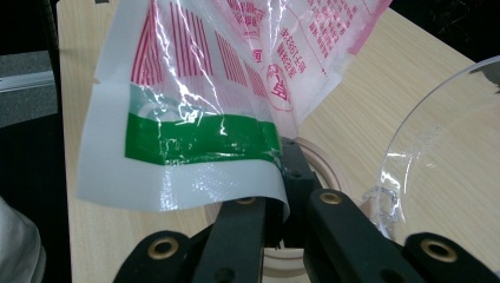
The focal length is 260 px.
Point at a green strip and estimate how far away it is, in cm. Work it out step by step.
Position in the image: (224, 138)
Edges: (202, 162), (203, 117)
Apparent size = √((203 - 202)² + (162 - 117)²) = 45 px
Actual size ≈ 1.5 cm
Distance = focal length × actual size / apparent size = 260 × 1.5 / 45 = 8.7 cm
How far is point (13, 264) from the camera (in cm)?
23.9
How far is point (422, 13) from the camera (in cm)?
130.5
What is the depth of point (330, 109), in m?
0.313
